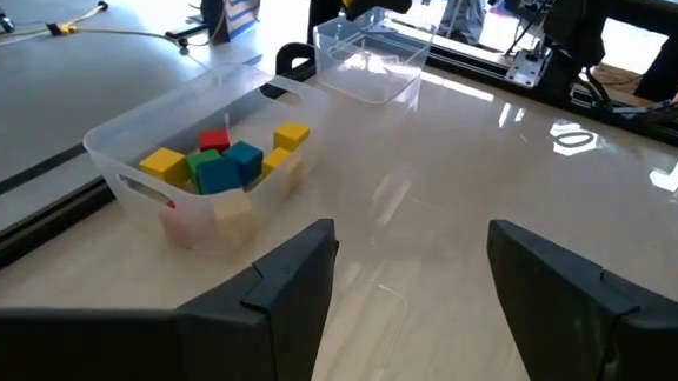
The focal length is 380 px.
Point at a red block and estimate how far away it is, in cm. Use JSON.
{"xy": [212, 139], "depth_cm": 39.4}
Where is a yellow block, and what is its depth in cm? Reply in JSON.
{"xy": [277, 156], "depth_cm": 39.0}
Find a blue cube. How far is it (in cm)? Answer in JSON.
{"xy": [219, 179], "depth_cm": 34.5}
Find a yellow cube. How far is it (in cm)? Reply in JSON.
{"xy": [290, 134], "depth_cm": 42.2}
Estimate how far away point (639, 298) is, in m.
0.062
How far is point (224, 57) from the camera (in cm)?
265.0
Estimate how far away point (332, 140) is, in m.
0.486
